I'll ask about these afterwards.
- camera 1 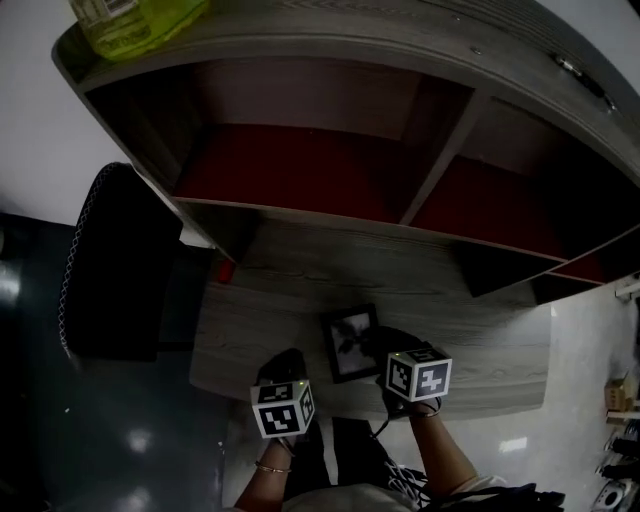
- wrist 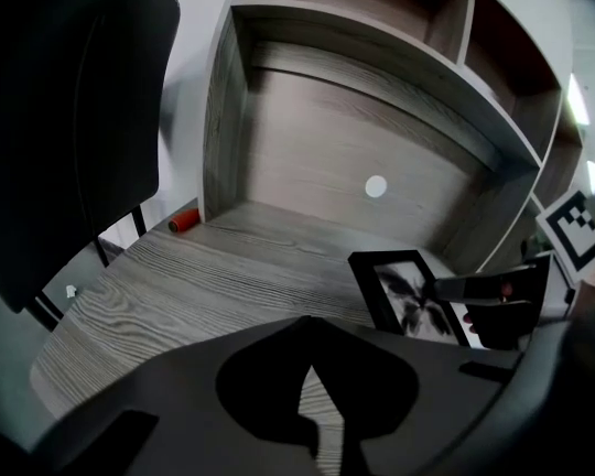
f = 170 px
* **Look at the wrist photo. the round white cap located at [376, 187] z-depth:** 33.6 centimetres
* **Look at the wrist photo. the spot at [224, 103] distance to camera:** 20.4 centimetres
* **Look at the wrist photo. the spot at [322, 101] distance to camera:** 25.6 centimetres
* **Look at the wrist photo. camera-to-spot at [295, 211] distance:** 38.8 centimetres
